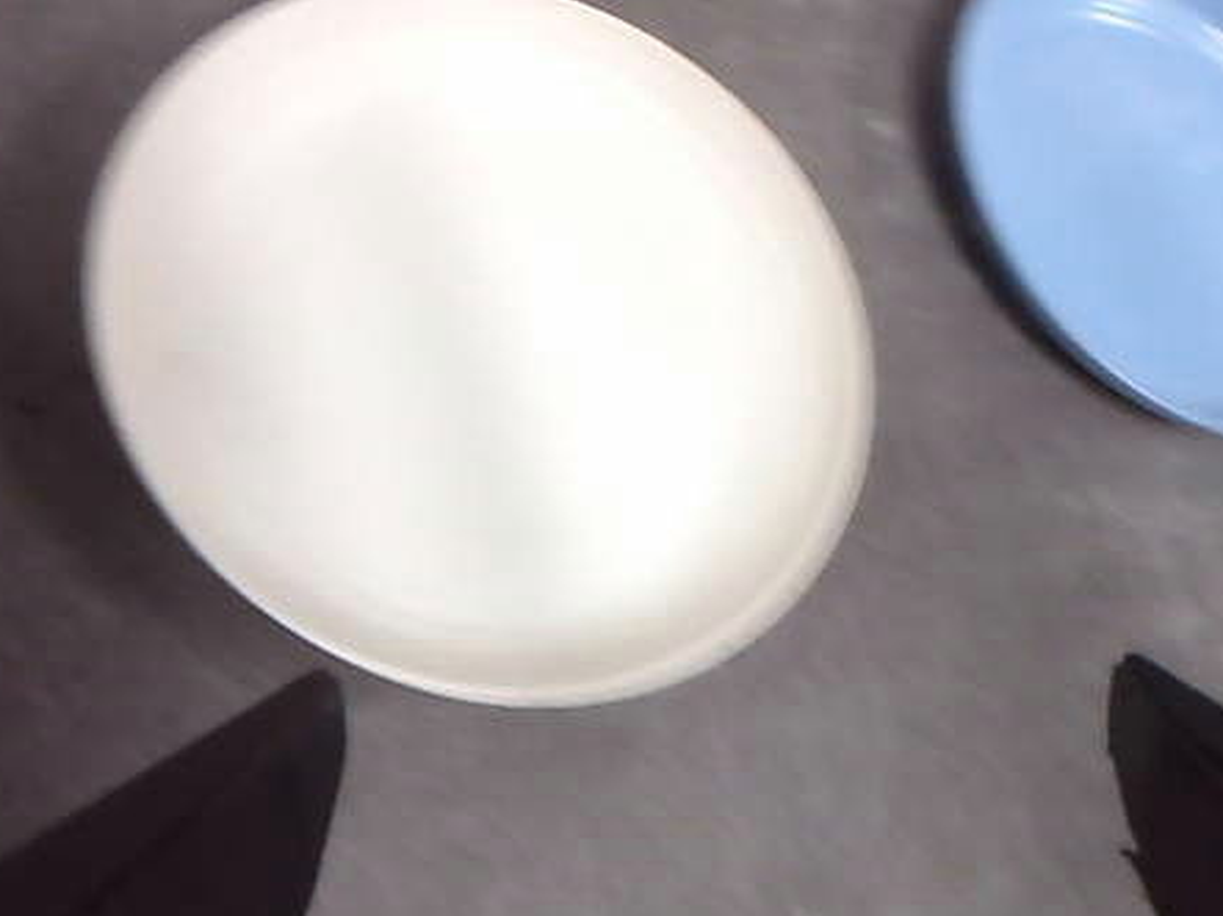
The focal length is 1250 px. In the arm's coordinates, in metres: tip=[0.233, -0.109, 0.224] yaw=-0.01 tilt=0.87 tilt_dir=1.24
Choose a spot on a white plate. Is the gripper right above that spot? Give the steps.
White plate: at (477, 325)
Going straight down, the gripper lands at: (431, 885)
Gap right in the picture ~ -0.005 m, ignoring height (the point only appears right of the landing spot because of the viewpoint)
Gap up in the picture ~ 0.143 m
Picture right, in the arm's axes = (cos(yaw), sin(yaw)) = (cos(-0.01), sin(-0.01)) = (1.000, -0.010)
Picture up, in the arm's axes = (-sin(yaw), cos(yaw)) = (0.010, 1.000)
Move = gap right * picture right + gap up * picture up = -0.005 * (1.000, -0.010) + 0.143 * (0.010, 1.000) = (-0.004, 0.143) m
Target = tip + move = (0.233, -0.109) + (-0.004, 0.143) = (0.229, 0.034) m
Distance to move = sqrt((-0.004)**2 + 0.143**2) = 0.143 m
Lined up (within 0.02 m)? 0.143 >= 0.02, so no
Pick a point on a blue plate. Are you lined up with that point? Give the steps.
Blue plate: at (1182, 184)
Going straight down, the gripper lands at: (431, 885)
Gap right in the picture ~ 0.257 m
Gap up in the picture ~ 0.258 m
Picture right, in the arm's axes = (cos(yaw), sin(yaw)) = (cos(-0.01), sin(-0.01)) = (1.000, -0.010)
Picture up, in the arm's axes = (-sin(yaw), cos(yaw)) = (0.010, 1.000)
Move = gap right * picture right + gap up * picture up = 0.257 * (1.000, -0.010) + 0.258 * (0.010, 1.000) = (0.260, 0.255) m
Target = tip + move = (0.233, -0.109) + (0.260, 0.255) = (0.493, 0.146) m
Distance to move = sqrt(0.260**2 + 0.255**2) = 0.364 m
Lined up (within 0.02 m)? 0.364 >= 0.02, so no
